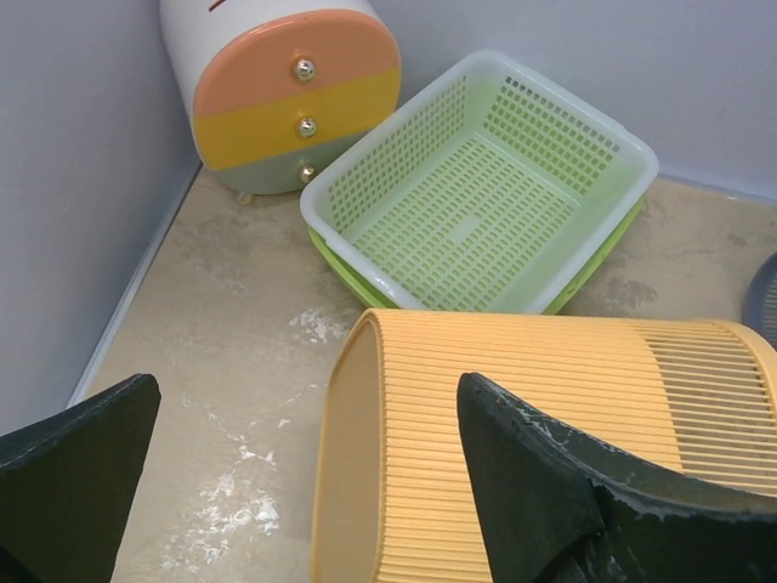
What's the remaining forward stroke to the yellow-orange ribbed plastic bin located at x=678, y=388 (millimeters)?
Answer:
114mm
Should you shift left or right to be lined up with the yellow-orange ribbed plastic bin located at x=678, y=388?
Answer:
right
